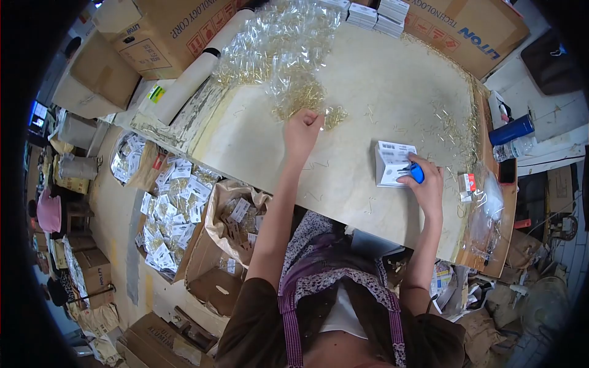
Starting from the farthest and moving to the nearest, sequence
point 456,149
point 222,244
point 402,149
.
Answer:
point 222,244
point 456,149
point 402,149

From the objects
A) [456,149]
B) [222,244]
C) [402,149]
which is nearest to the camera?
[402,149]

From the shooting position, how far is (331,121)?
429 mm

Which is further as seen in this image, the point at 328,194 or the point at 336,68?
the point at 336,68

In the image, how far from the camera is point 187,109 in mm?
436

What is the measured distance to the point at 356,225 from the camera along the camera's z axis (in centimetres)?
41.5

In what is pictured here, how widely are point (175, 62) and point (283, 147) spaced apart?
460 mm

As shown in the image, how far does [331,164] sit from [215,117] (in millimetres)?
334

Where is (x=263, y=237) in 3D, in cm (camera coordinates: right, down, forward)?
(-8.9, 9.5, 33.9)

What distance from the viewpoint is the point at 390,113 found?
44.8 cm

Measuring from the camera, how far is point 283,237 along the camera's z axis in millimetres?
356

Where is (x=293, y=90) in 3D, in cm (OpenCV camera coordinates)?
(-4.0, -22.9, 39.9)

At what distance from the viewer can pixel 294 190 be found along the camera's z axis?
1.202 ft

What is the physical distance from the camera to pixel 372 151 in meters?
0.43

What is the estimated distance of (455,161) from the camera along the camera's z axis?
43.2 centimetres

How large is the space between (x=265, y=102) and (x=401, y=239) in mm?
485

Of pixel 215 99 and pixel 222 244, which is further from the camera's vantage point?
pixel 222 244

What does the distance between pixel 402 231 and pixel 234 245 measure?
52.5cm

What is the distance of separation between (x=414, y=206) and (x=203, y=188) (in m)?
0.71

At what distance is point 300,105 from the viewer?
1.327ft

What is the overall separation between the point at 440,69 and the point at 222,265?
1.55m

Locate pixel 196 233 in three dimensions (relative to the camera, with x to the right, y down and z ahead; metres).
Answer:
(-0.470, 0.189, 0.657)

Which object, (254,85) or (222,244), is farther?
(222,244)
